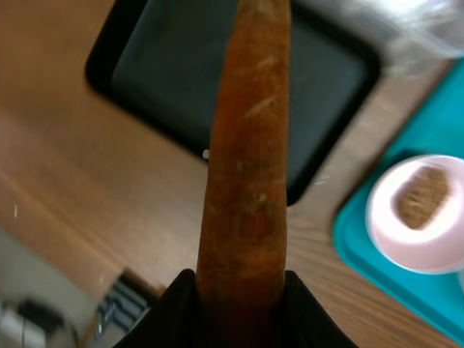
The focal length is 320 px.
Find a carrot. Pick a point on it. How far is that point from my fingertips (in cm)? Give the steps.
Where the fingertips would meet: at (235, 286), depth ~ 9.5 cm
Carrot: at (242, 252), depth ~ 7.8 cm
Forward = object depth - fingertip depth = 7.8 - 9.5 = -1.7 cm
Right of the fingertips ~ 0.2 cm
Down from the fingertips ~ -1.4 cm
Total distance = sqrt(forward**2 + right**2 + down**2) = sqrt((-1.7)**2 + 0.2**2 + (-1.4)**2) = 2.2 cm
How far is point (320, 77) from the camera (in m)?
0.338
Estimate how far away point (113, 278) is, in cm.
41.3
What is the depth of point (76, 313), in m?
0.428
